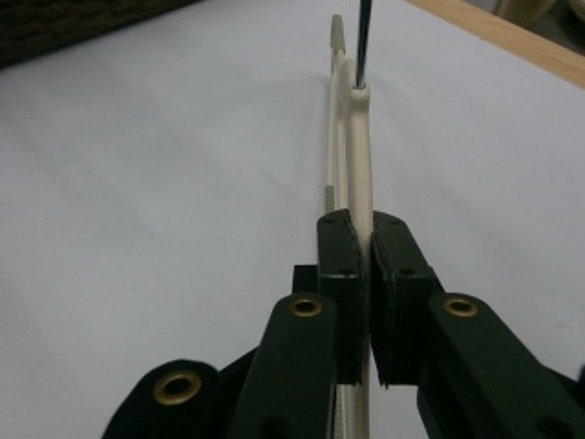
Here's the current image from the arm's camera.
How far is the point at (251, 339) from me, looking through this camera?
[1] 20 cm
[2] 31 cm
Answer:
[1] 20 cm
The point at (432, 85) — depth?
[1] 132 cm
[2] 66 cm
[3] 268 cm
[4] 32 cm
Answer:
[4] 32 cm
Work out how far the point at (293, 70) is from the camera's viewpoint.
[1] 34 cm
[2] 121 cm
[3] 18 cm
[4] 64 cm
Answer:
[1] 34 cm
